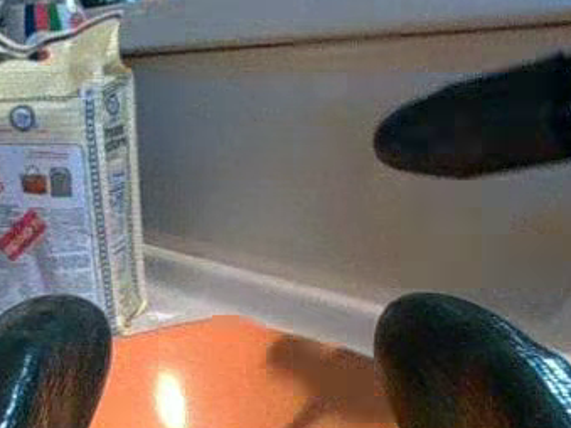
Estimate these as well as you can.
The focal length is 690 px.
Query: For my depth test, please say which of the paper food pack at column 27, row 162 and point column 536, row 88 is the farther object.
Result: The paper food pack at column 27, row 162.
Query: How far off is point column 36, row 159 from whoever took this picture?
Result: Estimated at 31.0 cm.
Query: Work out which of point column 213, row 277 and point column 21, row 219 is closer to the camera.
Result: Going with point column 21, row 219.
